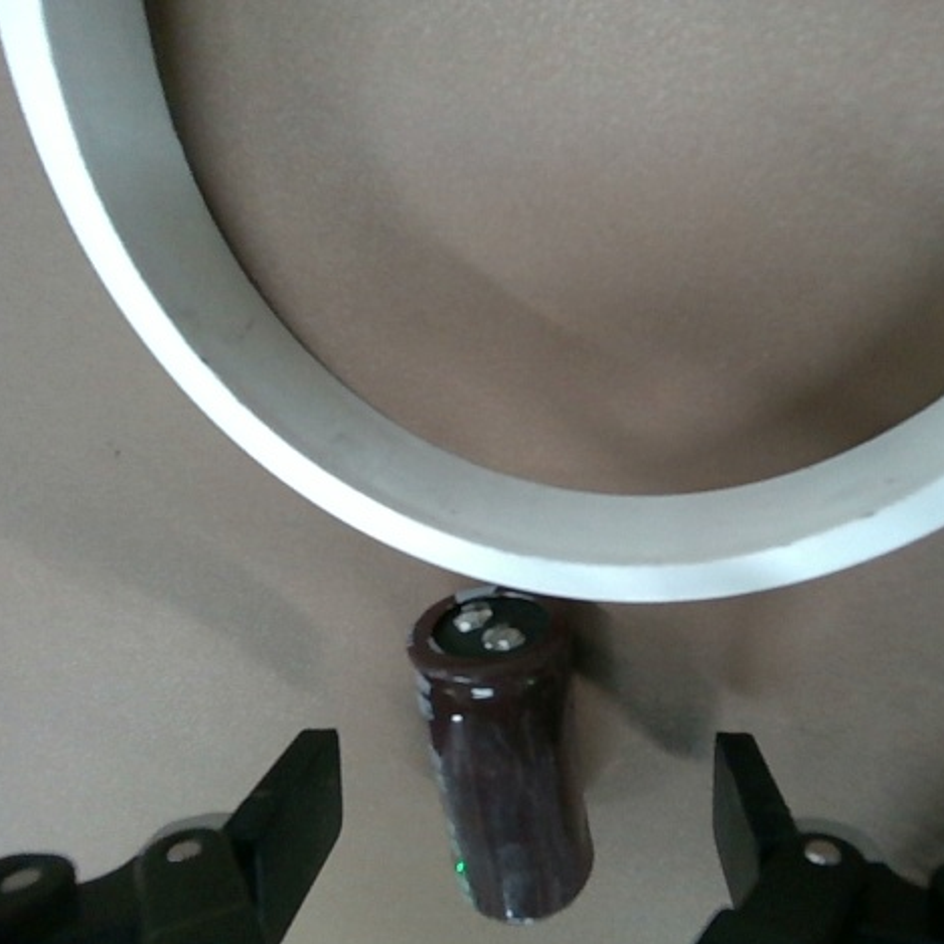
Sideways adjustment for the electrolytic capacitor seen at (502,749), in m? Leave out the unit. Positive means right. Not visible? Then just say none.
-0.003

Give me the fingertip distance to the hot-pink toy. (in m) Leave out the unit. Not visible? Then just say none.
none

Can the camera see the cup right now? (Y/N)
N

